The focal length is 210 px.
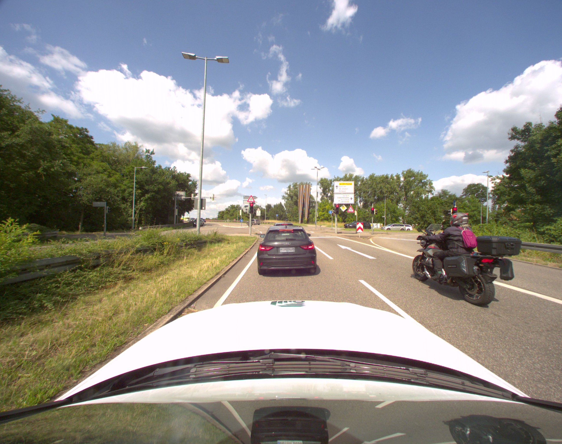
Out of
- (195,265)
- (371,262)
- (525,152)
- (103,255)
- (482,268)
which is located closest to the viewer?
(482,268)

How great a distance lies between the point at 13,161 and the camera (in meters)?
14.6

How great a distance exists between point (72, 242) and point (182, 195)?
37205 millimetres

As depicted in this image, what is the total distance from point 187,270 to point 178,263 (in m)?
0.75

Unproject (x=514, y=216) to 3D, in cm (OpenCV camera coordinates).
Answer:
(8445, -143, 7723)

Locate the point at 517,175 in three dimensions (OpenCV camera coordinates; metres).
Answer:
(23.81, -4.61, 21.49)

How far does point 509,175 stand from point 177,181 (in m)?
53.1

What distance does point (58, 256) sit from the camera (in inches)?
150

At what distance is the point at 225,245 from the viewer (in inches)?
466

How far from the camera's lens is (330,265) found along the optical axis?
7272mm

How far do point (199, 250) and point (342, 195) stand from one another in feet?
58.5

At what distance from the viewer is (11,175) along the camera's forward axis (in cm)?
1335

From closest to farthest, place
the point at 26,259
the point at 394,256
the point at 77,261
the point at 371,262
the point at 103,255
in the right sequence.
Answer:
1. the point at 26,259
2. the point at 77,261
3. the point at 103,255
4. the point at 371,262
5. the point at 394,256

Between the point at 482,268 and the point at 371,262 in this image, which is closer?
the point at 482,268

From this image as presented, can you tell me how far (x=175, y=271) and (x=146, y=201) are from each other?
103 ft

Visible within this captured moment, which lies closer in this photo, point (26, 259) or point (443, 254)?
point (26, 259)

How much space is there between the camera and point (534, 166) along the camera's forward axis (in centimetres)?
1803

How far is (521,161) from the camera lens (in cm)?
1994

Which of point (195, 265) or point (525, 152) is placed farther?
point (525, 152)

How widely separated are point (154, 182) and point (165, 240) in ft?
99.5

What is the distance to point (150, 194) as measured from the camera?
1197 inches

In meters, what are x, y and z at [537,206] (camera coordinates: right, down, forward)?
(20.48, -1.17, 17.08)

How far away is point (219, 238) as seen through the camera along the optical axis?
13198 millimetres
